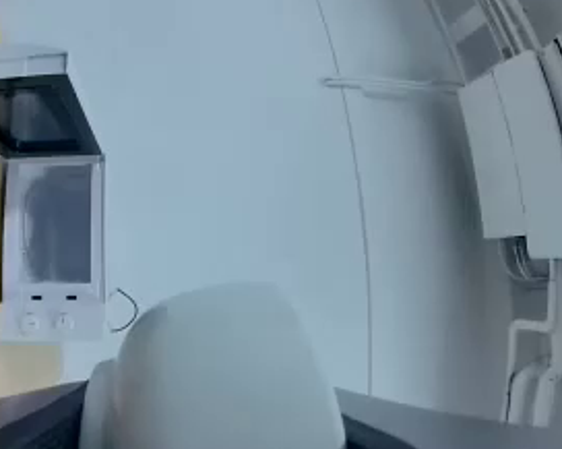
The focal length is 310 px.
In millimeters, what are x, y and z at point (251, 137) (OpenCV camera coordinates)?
(-117, -371, 1318)

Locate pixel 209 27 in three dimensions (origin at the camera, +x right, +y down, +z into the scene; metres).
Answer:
(-0.283, -0.936, 1.319)

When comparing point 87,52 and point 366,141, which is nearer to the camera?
point 87,52

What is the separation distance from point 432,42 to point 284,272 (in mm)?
1920

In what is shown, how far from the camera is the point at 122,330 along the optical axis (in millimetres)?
993

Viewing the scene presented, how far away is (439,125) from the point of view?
6.169ft

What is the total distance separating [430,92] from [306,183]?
41.38 inches

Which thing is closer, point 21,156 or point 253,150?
point 21,156

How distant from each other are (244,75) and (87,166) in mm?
993

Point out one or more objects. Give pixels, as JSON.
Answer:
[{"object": "bowl", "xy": [209, 435]}]

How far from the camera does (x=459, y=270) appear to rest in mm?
1793

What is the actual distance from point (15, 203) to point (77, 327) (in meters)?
0.30

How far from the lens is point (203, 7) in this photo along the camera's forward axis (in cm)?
132.5

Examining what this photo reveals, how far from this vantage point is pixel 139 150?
1106 mm

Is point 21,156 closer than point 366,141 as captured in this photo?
Yes

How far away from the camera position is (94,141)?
499mm

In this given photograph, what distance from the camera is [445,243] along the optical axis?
1.76 meters

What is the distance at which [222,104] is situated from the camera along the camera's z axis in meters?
1.28
